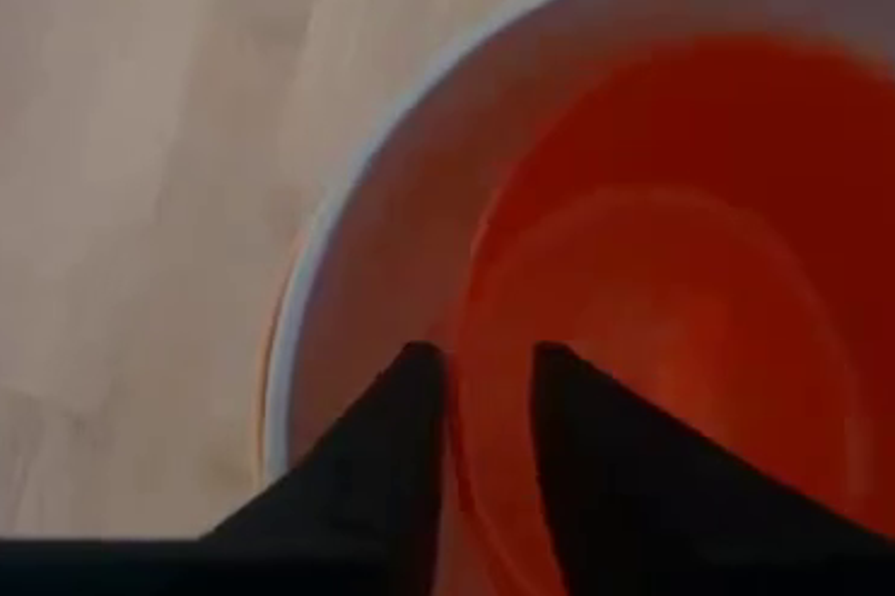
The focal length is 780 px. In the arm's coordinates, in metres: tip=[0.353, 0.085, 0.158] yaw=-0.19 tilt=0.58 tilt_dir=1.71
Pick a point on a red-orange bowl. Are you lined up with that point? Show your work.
Red-orange bowl: pixel (782, 355)
Spot straight below the gripper: (556, 387)
Error right in the picture ≈ 0.052 m
Error up in the picture ≈ 0.005 m
Picture right, in the arm's axes = (cos(yaw), sin(yaw)) = (cos(-0.19), sin(-0.19)) = (0.982, -0.189)
Picture up, in the arm's axes = (-sin(yaw), cos(yaw)) = (0.189, 0.982)
Move = error right × picture right + error up × picture up = 0.052 × (0.982, -0.189) + 0.005 × (0.189, 0.982) = (0.052, -0.005) m
Goal = tip + move = (0.353, 0.085) + (0.052, -0.005) = (0.405, 0.080) m
Length of the move = √(0.052² + (-0.005)²) = 0.052 m
Lined up (within 0.02 m)? 0.052 ≥ 0.02, so no
